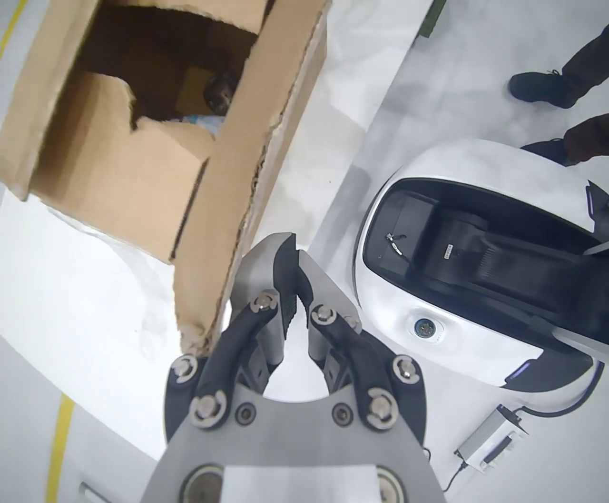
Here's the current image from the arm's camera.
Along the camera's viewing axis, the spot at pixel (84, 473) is 1.148 meters out.
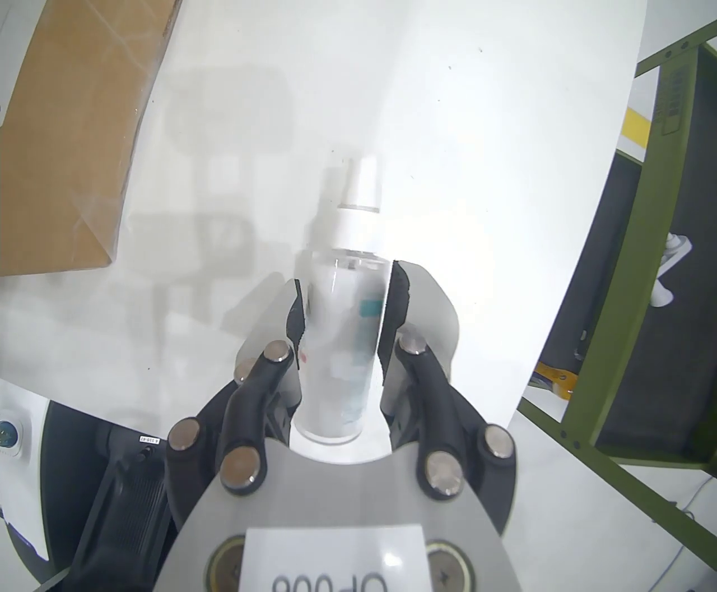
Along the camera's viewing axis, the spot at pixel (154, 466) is 0.525 meters out.
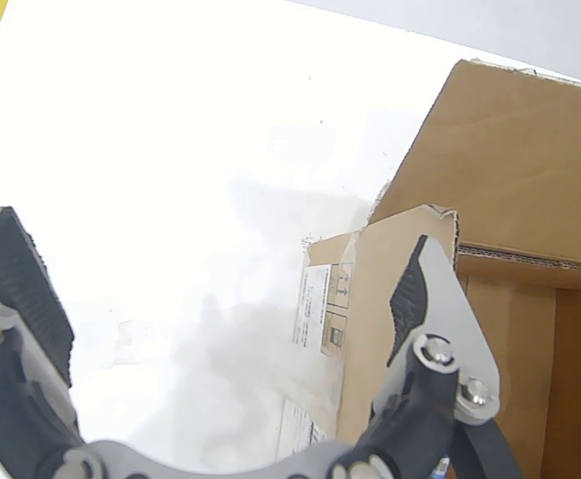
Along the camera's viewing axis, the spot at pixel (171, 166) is 0.407 meters out.
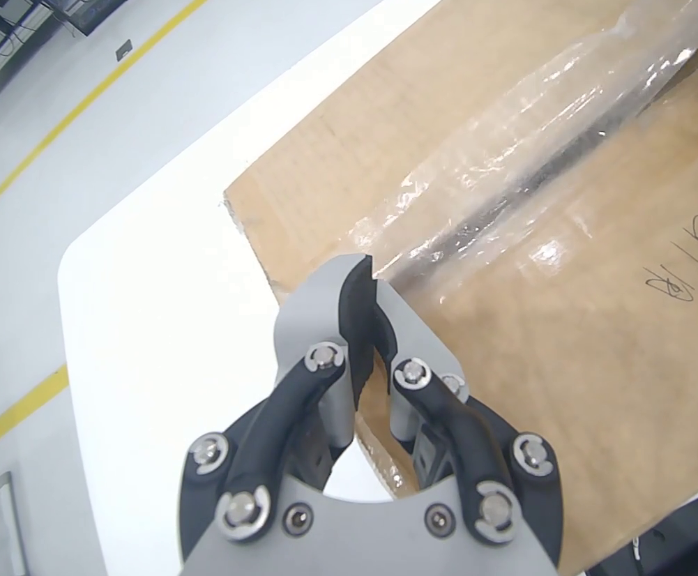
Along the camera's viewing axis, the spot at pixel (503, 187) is 0.130 meters out.
